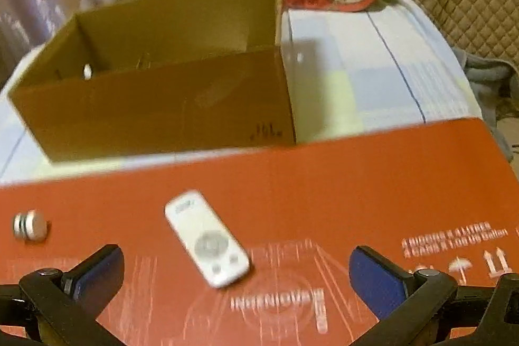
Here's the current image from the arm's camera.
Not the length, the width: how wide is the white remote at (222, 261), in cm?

I'd estimate 4.3cm.

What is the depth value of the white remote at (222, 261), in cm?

Roughly 34.2cm from the viewpoint.

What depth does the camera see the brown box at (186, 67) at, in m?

The depth is 0.379m.

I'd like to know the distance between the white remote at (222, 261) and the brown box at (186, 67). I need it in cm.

It's about 18.6cm.

